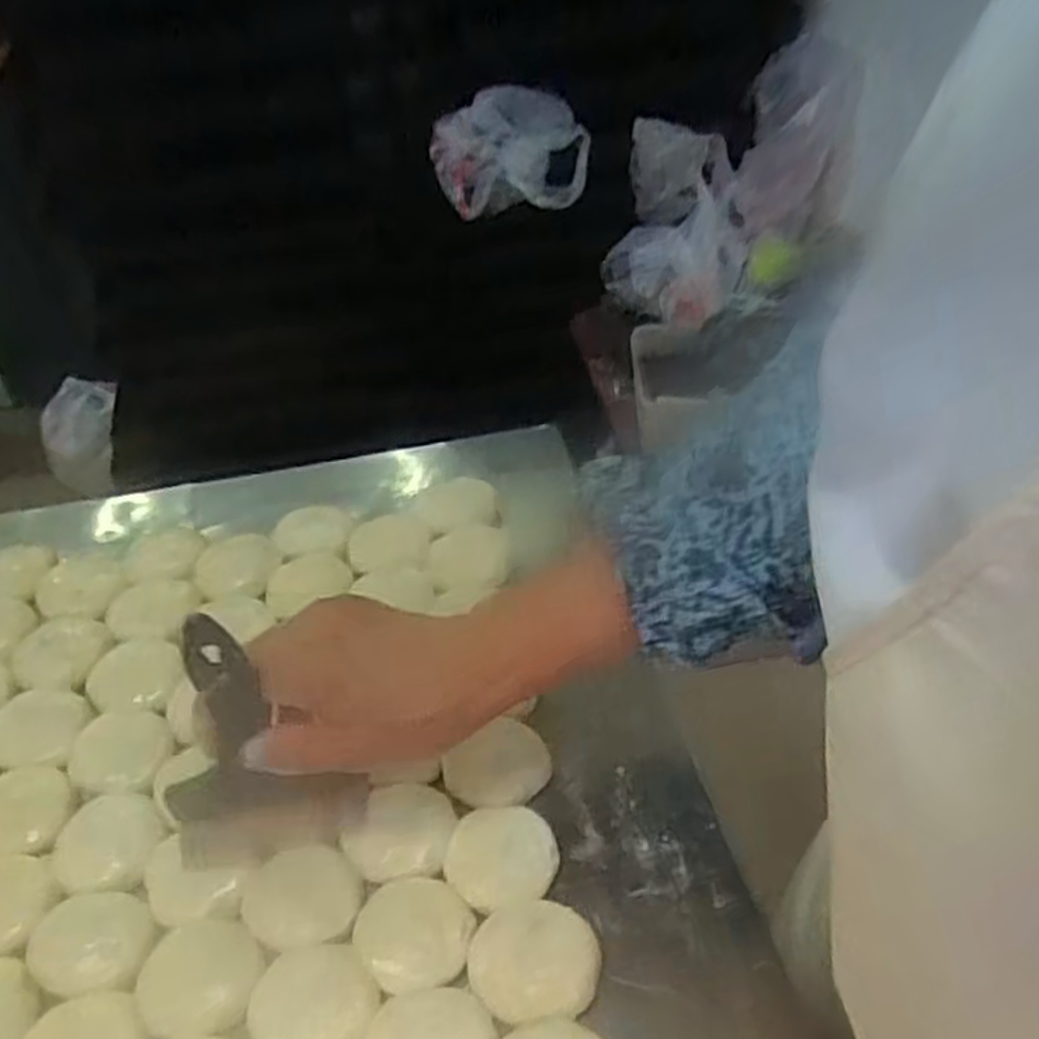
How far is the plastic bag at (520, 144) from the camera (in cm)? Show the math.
Edges: (428, 152), (590, 152)
Real size: about 21.1 cm
Size in the image = 590 - 428 = 162 px
Focal length: about 920 px
Depth = focal length * real size / size in the image = 920 * 21.1 / 162 = 119.8 cm
